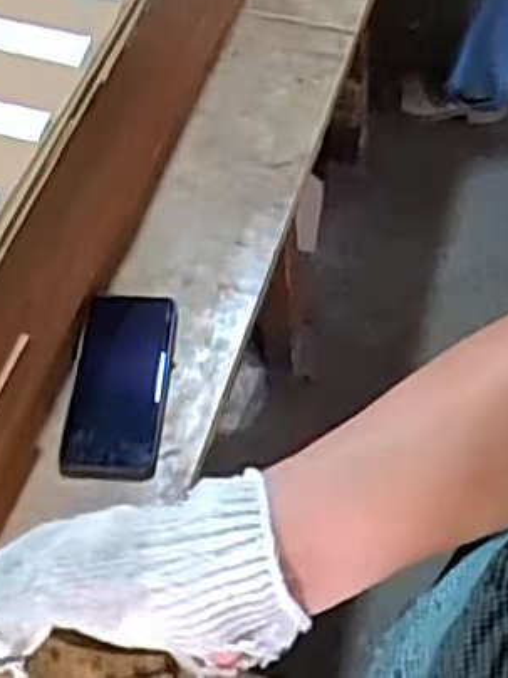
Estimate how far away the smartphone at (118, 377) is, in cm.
81.4
